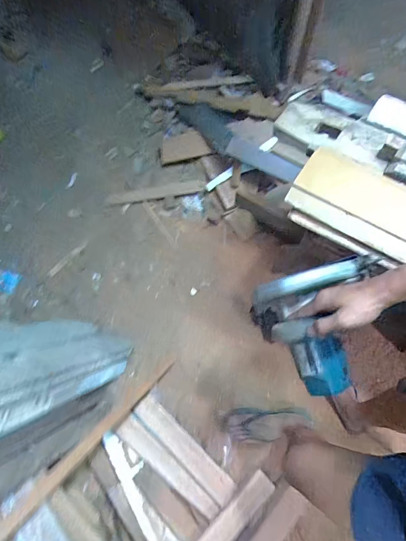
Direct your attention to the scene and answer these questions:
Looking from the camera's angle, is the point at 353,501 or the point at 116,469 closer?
the point at 353,501

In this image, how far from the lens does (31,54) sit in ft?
4.719

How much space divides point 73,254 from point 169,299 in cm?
45.0

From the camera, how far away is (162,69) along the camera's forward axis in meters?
1.556

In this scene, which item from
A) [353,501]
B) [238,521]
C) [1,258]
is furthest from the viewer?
[1,258]

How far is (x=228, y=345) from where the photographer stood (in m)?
1.320

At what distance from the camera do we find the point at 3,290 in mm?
1349

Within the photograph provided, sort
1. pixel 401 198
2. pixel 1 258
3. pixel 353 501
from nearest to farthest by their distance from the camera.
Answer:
pixel 353 501 < pixel 401 198 < pixel 1 258

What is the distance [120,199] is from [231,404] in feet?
3.016

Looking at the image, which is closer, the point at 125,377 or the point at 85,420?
the point at 85,420

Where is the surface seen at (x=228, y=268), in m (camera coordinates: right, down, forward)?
(0.104, -0.008, 1.407)

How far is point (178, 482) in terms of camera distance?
1.129 m

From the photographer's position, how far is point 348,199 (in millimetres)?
760

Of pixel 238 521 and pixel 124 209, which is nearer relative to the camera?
pixel 238 521

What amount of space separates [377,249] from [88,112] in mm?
1299

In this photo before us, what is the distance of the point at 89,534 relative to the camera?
84.1cm

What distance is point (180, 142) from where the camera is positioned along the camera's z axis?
1.494 meters

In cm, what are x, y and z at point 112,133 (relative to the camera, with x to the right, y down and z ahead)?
(-38.6, -58.3, 149.7)

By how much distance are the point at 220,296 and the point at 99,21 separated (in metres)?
1.164

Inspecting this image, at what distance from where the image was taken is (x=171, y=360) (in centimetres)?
128.9

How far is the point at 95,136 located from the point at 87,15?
43.0 centimetres

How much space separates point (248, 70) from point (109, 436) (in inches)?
61.91

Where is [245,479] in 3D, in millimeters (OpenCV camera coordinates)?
(137, 668, 1124)
